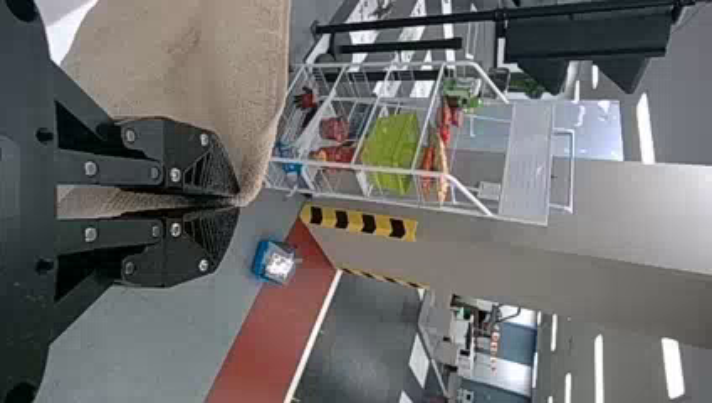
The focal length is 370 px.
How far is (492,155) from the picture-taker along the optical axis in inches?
92.66

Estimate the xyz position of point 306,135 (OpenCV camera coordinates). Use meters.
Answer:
(-0.326, -0.384, 2.160)

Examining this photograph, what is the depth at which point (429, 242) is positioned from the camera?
216.6 cm

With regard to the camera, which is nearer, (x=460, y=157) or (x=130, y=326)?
(x=130, y=326)

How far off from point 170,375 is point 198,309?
0.977ft

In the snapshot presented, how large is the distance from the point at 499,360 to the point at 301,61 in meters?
11.65

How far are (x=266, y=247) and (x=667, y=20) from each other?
7.492 ft

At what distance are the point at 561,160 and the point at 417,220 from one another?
3.030 feet

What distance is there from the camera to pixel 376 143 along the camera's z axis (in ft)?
5.50

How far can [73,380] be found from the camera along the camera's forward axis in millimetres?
1256

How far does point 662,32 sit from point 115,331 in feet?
8.81

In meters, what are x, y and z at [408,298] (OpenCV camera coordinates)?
(0.712, 1.475, 5.481)

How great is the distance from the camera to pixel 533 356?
36.128 ft

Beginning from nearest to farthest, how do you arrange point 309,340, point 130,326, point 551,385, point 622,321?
point 130,326 → point 622,321 → point 309,340 → point 551,385

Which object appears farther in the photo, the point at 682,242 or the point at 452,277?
the point at 452,277

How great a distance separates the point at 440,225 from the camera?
7.014 ft

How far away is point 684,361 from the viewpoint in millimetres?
2915

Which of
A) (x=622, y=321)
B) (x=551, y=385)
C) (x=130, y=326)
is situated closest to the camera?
(x=130, y=326)

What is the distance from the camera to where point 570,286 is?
6.734 ft

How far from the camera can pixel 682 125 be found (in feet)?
12.45

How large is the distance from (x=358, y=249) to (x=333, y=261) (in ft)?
1.39

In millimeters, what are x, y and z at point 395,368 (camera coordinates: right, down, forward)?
(490, 2436, 5245)

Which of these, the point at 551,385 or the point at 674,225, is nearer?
the point at 674,225
